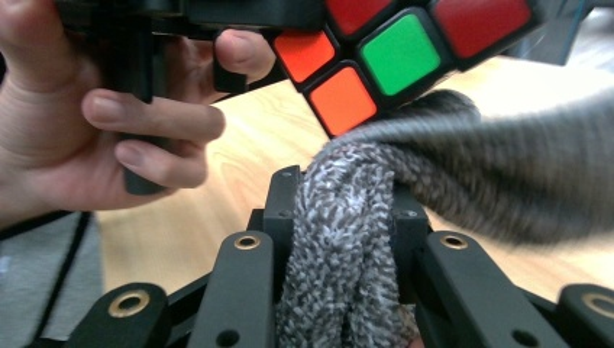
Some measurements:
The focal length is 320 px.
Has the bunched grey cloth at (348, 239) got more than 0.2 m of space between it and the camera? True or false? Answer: False
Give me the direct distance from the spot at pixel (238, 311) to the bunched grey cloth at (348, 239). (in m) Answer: Close to 0.028 m.
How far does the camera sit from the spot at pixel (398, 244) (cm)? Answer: Around 7.4 cm.
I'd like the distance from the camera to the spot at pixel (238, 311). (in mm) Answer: The camera is 51 mm from the spot at pixel (238, 311).
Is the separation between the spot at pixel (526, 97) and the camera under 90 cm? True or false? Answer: True
